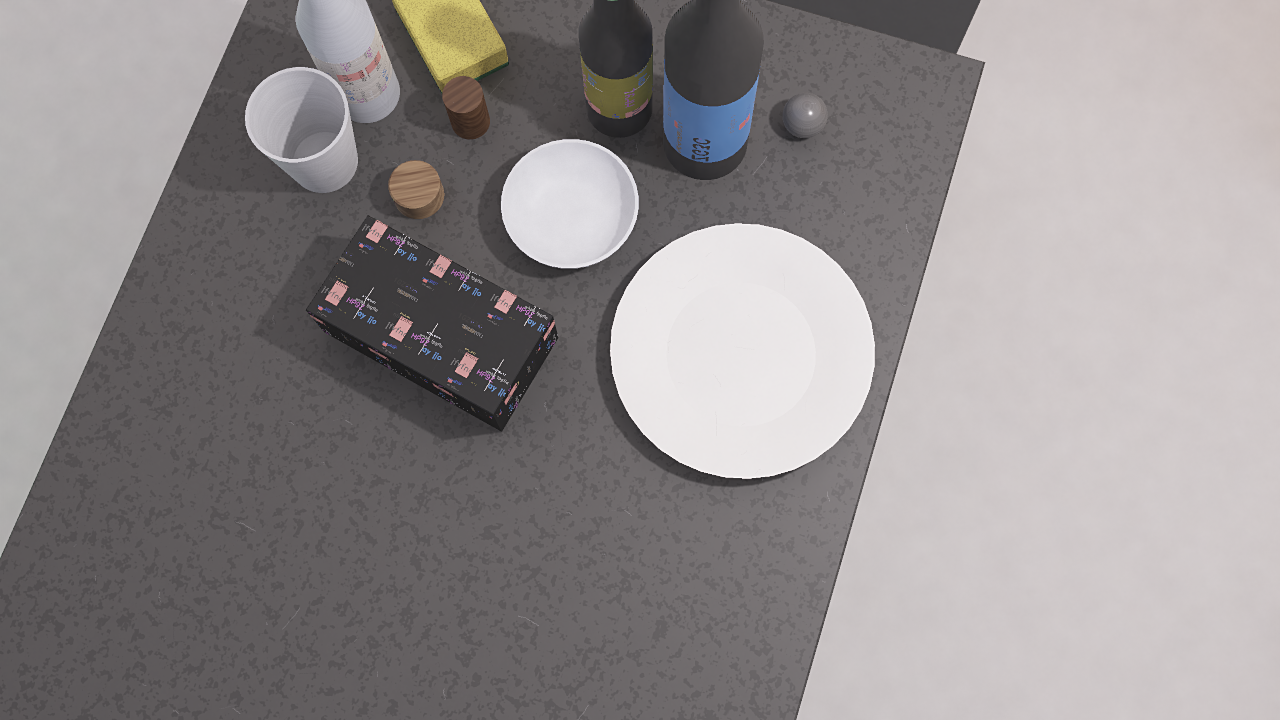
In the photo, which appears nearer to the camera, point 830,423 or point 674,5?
point 830,423

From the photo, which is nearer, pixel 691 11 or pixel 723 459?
pixel 691 11

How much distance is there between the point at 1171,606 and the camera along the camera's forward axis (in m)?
1.78

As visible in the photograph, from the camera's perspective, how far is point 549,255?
1.19m

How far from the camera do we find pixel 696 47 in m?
1.01

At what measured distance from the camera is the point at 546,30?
125.5 centimetres

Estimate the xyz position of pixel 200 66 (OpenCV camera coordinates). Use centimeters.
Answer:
(-63.9, -42.7, 198.8)

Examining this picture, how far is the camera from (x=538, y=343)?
1117 millimetres

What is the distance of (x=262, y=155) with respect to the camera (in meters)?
1.23

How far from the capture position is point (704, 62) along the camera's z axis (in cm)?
102.0

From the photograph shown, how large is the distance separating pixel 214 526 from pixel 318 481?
93 millimetres

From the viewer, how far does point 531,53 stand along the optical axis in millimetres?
1249

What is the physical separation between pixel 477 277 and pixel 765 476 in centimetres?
28.8

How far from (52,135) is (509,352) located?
117.3 cm

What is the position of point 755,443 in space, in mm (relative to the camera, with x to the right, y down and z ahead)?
(97, 70, 1144)

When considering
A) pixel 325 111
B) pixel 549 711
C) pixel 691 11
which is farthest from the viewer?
pixel 325 111

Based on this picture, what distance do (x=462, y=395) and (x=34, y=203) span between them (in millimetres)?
1129

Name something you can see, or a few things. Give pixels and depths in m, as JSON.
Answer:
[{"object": "cup", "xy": [304, 127], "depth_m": 1.212}, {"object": "plate", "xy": [742, 351], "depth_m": 1.171}]
